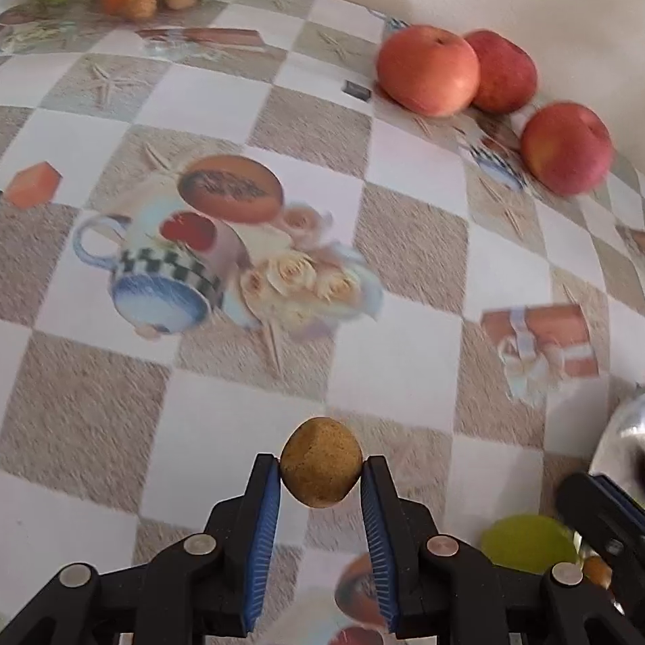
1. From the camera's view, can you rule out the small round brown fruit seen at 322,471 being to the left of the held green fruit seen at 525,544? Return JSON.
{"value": "no"}
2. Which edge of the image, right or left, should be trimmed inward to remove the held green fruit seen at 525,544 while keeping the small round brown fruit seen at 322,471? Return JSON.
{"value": "right"}
